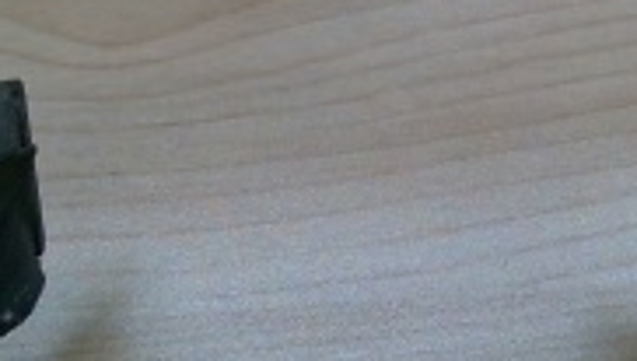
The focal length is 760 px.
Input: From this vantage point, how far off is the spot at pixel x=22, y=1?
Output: about 15.6 cm
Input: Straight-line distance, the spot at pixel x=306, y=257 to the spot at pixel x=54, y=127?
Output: about 5.4 cm
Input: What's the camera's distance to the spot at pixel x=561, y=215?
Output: about 13.7 cm
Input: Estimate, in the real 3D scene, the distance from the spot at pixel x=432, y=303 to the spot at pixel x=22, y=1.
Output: about 10.3 cm
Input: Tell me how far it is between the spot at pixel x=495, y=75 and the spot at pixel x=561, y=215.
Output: about 3.2 cm
